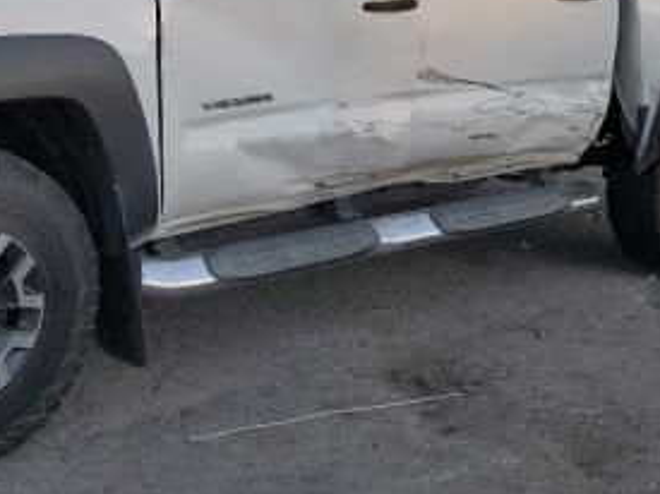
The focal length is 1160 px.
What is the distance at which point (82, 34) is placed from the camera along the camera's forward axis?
3.15 metres

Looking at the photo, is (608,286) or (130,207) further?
(608,286)

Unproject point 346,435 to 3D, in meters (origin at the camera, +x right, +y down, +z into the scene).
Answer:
(0.04, 0.57, 3.65)

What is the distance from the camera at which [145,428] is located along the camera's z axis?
361cm

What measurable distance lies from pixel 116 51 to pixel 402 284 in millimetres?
2200

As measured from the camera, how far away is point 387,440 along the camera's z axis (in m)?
3.64

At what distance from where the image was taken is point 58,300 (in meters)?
3.28

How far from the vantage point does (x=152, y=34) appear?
3.32m

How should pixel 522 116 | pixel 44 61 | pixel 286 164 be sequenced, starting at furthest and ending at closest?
1. pixel 522 116
2. pixel 286 164
3. pixel 44 61

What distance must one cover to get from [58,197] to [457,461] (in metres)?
1.38

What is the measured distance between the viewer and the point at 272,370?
411 cm

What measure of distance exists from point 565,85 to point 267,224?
137cm

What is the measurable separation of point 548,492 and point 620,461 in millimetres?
331

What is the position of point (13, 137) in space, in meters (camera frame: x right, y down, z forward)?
(-0.95, -0.32, 3.40)

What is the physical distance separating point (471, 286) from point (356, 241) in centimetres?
122

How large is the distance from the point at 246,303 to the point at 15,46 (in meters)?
1.96

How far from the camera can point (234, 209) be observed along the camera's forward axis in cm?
373

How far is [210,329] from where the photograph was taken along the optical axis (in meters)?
4.46

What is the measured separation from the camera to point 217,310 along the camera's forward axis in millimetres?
4666

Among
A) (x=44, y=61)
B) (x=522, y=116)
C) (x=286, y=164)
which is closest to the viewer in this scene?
(x=44, y=61)

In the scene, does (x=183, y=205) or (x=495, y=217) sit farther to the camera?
(x=495, y=217)

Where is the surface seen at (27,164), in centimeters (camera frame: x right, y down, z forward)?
(-86, -23, 325)

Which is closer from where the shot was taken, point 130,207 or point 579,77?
point 130,207
